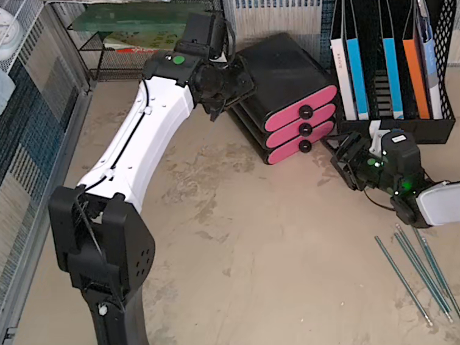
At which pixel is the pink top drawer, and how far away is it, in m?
(301, 110), 0.947 m
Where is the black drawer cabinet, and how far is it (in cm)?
(284, 97), 94.6 cm
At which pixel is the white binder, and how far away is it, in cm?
(341, 63), 90.4 cm
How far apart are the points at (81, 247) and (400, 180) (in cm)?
51.0
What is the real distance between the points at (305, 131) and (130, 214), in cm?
54.4
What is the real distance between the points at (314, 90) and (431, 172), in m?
0.329
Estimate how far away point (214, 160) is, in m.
1.067
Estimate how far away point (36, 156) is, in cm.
104.7
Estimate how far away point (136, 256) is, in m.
0.519
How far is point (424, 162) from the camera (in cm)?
105.1
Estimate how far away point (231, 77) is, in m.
0.794
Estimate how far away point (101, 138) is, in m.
1.111
